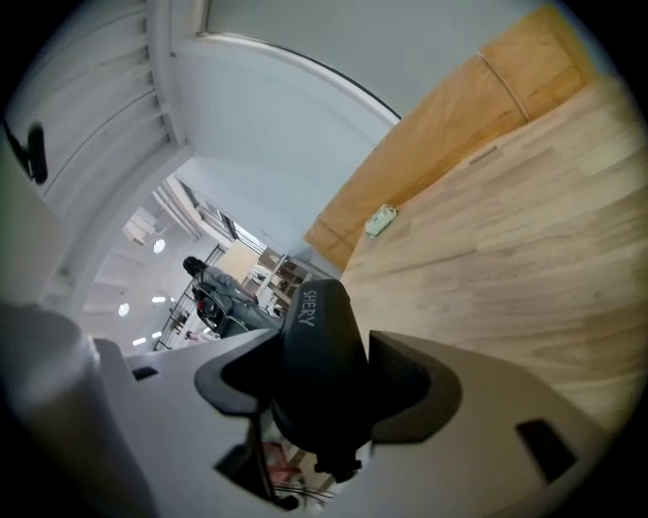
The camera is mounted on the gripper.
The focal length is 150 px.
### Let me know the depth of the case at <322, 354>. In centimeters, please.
8.1 cm.

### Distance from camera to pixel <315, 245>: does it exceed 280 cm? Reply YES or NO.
NO.

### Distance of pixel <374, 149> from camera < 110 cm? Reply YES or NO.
YES.

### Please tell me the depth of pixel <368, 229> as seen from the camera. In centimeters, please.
68.9 cm.

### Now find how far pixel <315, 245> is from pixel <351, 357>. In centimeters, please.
136.1 cm.

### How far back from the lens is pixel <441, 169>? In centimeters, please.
46.2 cm.

